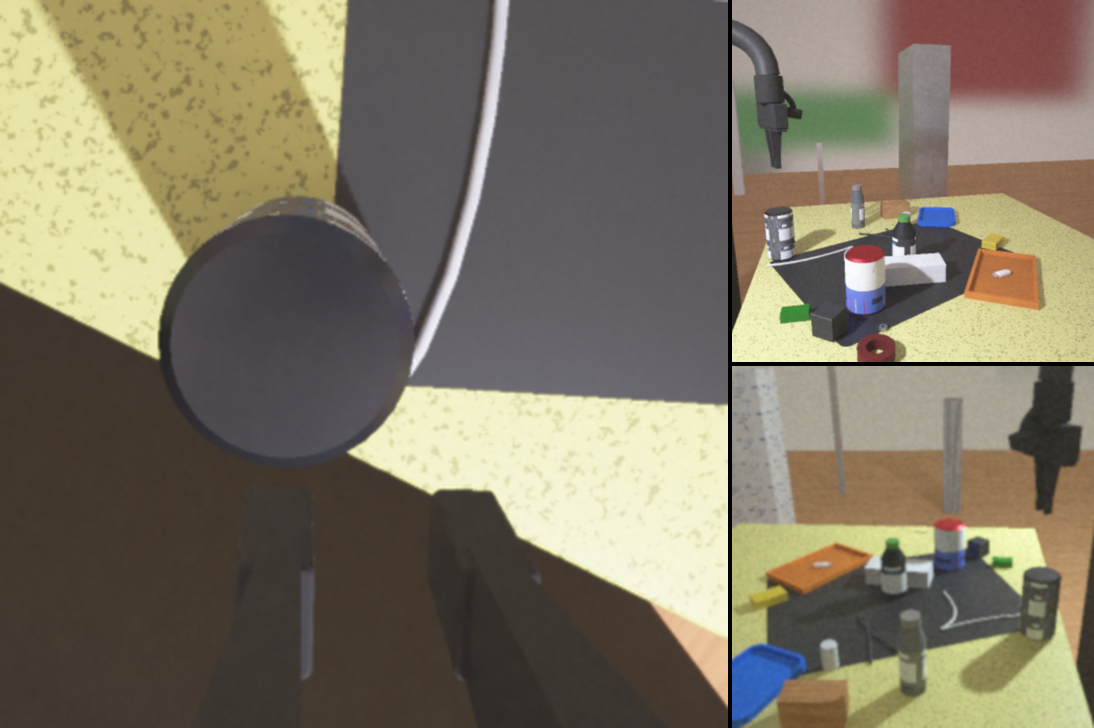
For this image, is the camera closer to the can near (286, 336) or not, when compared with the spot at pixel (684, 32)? yes
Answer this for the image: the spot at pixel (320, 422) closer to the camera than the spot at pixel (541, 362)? yes
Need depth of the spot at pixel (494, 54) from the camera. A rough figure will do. about 0.32m
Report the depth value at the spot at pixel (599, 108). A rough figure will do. about 0.33m
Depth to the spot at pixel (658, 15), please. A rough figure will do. about 0.33m
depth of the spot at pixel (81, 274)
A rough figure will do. about 0.34m
